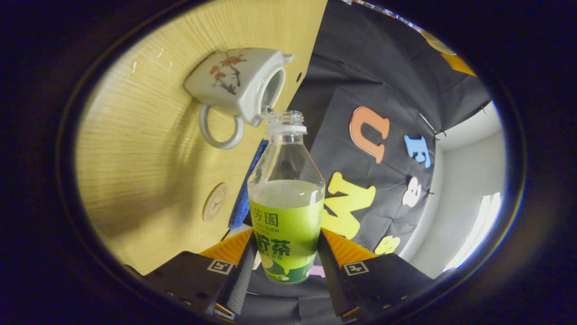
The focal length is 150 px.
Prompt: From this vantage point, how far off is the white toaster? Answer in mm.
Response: Not visible

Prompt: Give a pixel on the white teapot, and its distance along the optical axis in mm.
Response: (239,83), 69 mm

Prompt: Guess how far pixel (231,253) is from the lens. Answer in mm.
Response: Roughly 83 mm

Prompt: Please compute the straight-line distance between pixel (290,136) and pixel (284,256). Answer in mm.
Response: Roughly 109 mm

